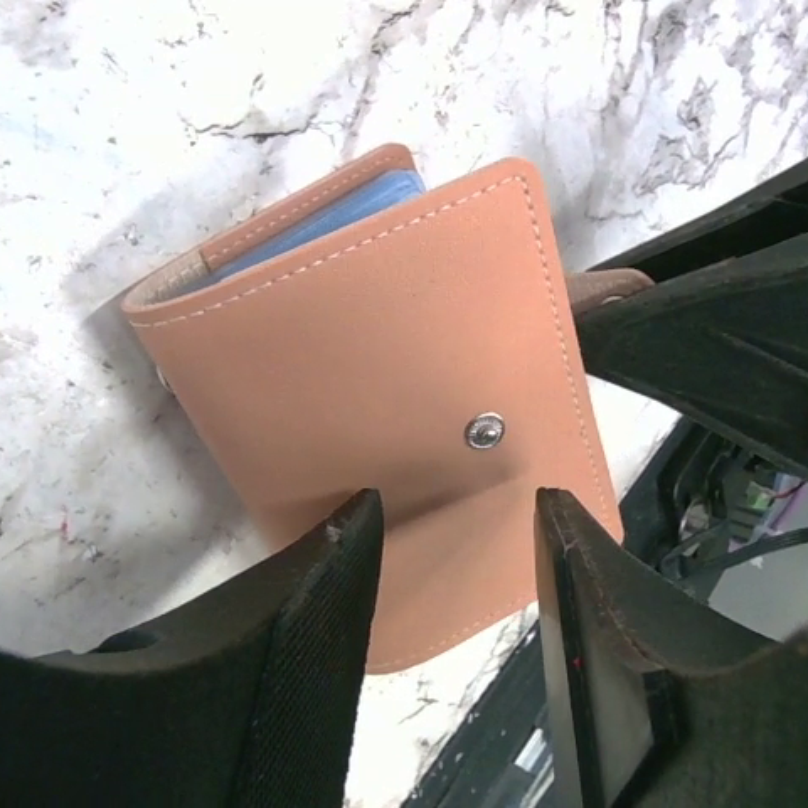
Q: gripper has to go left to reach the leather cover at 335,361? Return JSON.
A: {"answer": true}
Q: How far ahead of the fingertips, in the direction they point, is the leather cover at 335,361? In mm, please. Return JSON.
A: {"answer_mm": 11}
